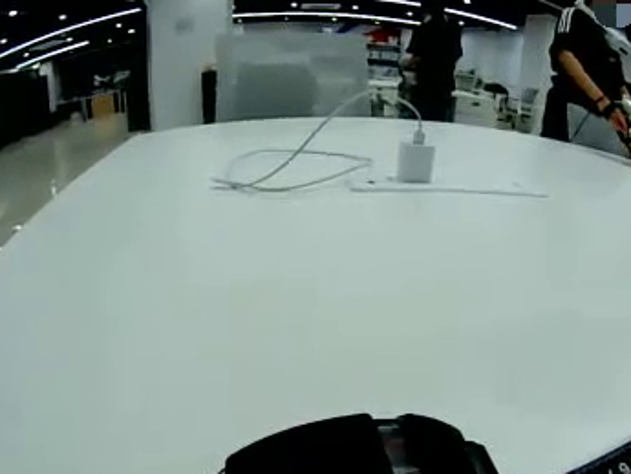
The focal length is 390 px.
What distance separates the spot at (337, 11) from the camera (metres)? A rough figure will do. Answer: About 5.23 metres
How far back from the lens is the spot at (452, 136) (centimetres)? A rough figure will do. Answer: About 86 centimetres
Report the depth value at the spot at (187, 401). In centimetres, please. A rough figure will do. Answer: About 18 centimetres
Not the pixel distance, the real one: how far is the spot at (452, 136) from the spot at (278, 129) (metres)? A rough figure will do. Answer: About 0.40 metres
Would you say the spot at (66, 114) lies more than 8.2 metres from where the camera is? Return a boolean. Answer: False
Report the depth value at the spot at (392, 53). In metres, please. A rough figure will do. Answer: About 5.16 metres
